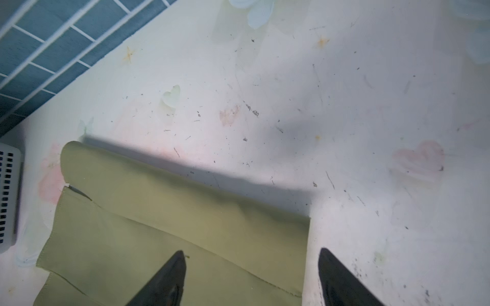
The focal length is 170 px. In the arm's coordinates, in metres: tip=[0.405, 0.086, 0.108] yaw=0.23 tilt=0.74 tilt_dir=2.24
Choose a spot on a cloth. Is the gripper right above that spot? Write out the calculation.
Cloth: at (145, 214)
Spot straight below the gripper: (274, 232)
Offset right in the picture: about -0.164 m
Offset up in the picture: about 0.010 m
Picture right, in the arm's axes = (cos(yaw), sin(yaw)) = (cos(0.23), sin(0.23)) = (0.974, 0.228)
Picture up, in the arm's axes = (-sin(yaw), cos(yaw)) = (-0.228, 0.974)
Move = offset right * picture right + offset up * picture up = -0.164 * (0.974, 0.228) + 0.010 * (-0.228, 0.974) = (-0.162, -0.028) m
Goal = tip + move = (0.405, 0.086) + (-0.162, -0.028) = (0.243, 0.058) m
Length of the move = sqrt((-0.162)^2 + (-0.028)^2) = 0.164 m
Lined up (within 0.02 m)? 0.164 >= 0.02, so no
